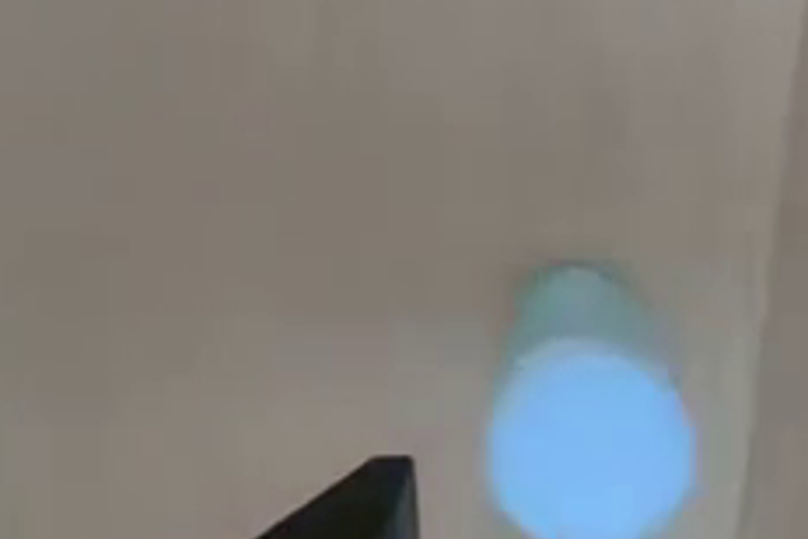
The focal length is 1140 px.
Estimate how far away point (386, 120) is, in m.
0.194
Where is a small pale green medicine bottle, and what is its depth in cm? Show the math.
Pixel: (585, 442)
Edge pixels: (494, 407), (683, 407)
Size in the image = 683 - 494 = 189 px
Real size ~ 2.3 cm
Depth = focal length * real size / size in the image = 1140 * 2.3 / 189 = 13.9 cm
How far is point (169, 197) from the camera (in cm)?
19.7
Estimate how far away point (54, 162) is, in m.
0.195
